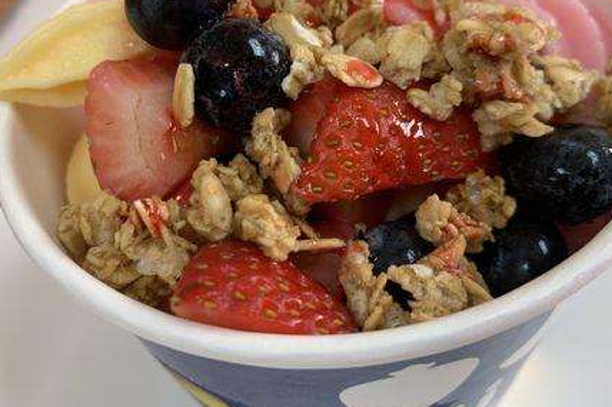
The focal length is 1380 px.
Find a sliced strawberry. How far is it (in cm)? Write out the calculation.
Position in the image: (382, 144)
Edges: (309, 150), (478, 139)
Span in pixels = √((478 − 309)² + (150 − 139)²) = 169 px
Actual span ≈ 2.6 cm
Depth = focal length × actual span / span in pixels = 1380 × 2.6 / 169 = 21.2 cm
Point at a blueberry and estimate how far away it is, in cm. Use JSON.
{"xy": [568, 173], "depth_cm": 21.1}
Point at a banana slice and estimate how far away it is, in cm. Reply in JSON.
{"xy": [63, 56], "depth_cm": 22.8}
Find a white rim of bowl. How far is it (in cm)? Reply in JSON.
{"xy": [402, 336], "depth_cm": 18.9}
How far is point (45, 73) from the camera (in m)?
0.227
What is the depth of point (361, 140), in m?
0.209
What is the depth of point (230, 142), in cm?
22.1
